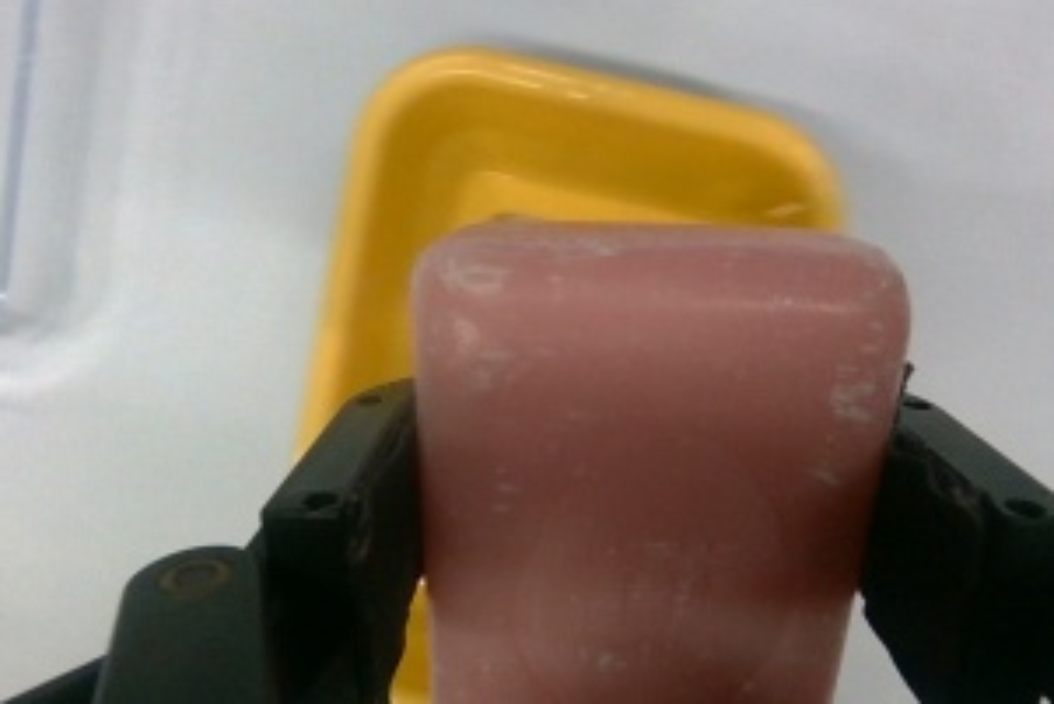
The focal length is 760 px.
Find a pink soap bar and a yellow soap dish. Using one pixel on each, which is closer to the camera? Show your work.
Pink soap bar: at (663, 362), depth ~ 7.2 cm
Yellow soap dish: at (502, 134), depth ~ 15.4 cm
Compare the depths: 7.2 < 15.4
Closer to the camera: pink soap bar
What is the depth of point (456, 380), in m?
0.07
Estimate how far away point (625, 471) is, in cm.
7.4
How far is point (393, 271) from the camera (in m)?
0.15
